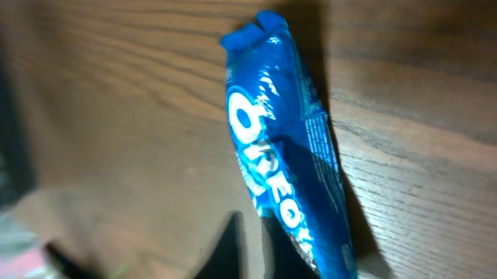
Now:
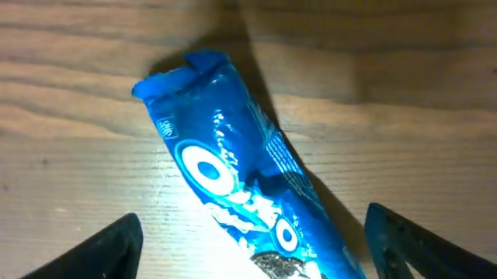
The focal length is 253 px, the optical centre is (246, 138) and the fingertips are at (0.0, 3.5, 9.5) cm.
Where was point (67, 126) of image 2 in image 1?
[209, 109]
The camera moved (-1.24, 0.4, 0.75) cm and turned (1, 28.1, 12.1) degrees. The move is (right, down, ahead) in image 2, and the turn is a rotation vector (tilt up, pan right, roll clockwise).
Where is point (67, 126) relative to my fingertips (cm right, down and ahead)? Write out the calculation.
Same point in image 1: (209, 109)
Lens distortion: small, but there's too little parallax to triangulate reliably
Estimated depth ≈ 14.7 cm
Right of the camera = (x − centre x) × depth / focal length = (67 − 246) × 14.7 / 253 = -10.4 cm
Down from the camera = (y − centre y) × depth / focal length = (126 − 138) × 14.7 / 253 = -0.7 cm
Offset = (right, down, depth) − fingertips = (-10.4, -0.7, 14.7) − (0.0, 3.5, 9.5) = (-10.4, -4.2, 5.2) cm
Between the fingers? no
